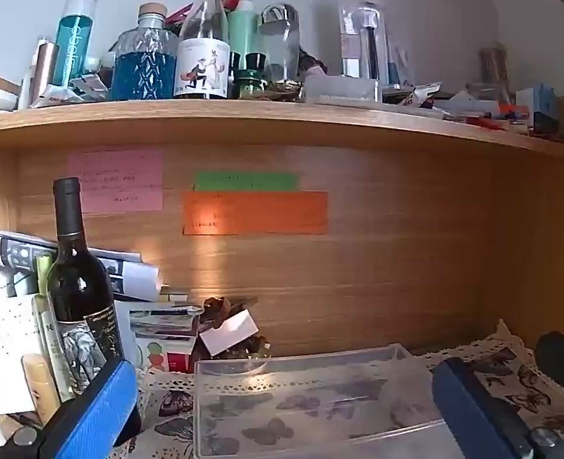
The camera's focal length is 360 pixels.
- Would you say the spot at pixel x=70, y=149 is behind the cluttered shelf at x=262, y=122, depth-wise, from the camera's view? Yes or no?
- Yes
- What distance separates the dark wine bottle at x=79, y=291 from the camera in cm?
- About 29 cm
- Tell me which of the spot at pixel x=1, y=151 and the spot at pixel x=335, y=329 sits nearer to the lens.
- The spot at pixel x=1, y=151
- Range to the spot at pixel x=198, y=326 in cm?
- About 42 cm
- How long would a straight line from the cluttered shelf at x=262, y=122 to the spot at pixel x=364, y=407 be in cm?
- About 35 cm
